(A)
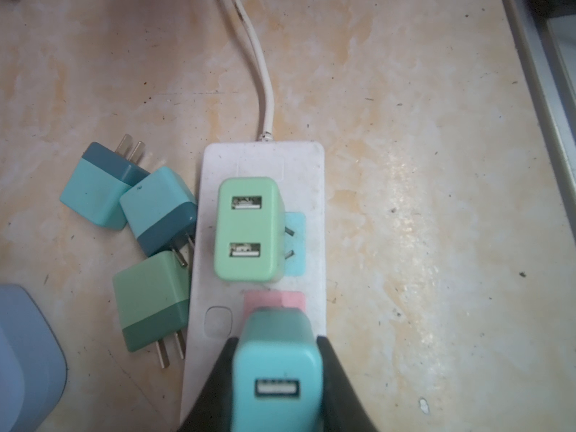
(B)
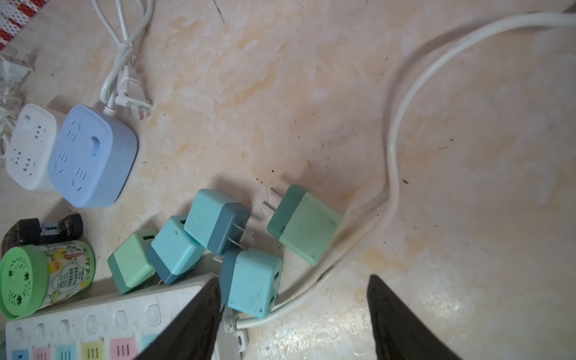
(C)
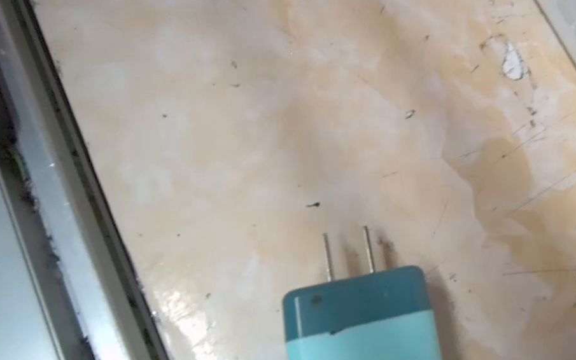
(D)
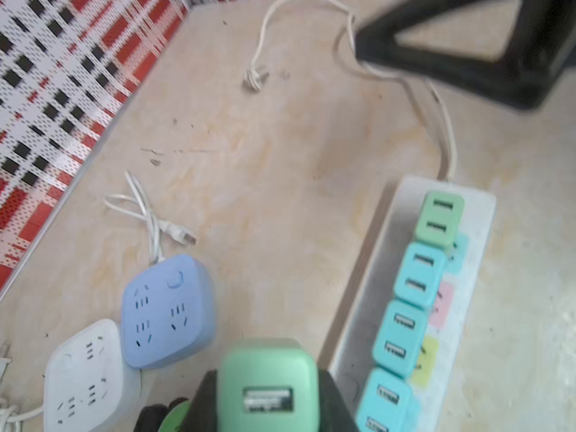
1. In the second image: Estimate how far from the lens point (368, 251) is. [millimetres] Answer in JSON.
{"result_mm": 156}
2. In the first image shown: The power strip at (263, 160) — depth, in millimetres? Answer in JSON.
{"result_mm": 150}
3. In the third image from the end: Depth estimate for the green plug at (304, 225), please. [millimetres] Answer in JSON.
{"result_mm": 147}
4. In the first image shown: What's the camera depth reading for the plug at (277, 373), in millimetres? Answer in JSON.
{"result_mm": 68}
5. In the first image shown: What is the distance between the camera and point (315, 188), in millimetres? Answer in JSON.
{"result_mm": 145}
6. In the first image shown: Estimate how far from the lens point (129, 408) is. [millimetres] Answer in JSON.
{"result_mm": 156}
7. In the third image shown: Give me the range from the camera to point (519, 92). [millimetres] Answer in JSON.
{"result_mm": 155}
